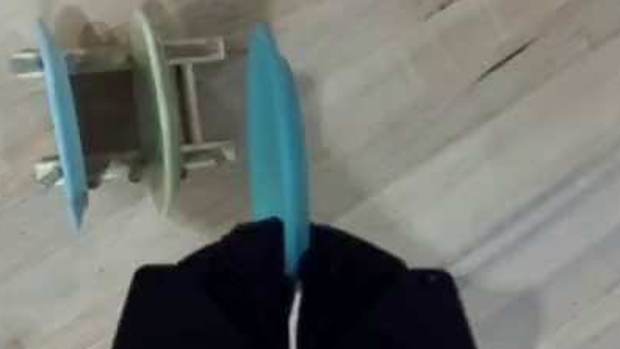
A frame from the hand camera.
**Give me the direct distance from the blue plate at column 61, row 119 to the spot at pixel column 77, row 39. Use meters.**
Roughly 0.123 m.

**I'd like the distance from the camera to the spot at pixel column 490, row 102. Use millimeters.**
Roughly 444 mm.

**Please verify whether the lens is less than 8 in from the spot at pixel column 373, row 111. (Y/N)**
N.

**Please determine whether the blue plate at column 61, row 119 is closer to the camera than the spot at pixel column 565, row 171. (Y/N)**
Y.

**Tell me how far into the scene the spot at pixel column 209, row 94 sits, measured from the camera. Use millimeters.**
Roughly 387 mm.

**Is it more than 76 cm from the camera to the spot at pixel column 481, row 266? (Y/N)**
N.

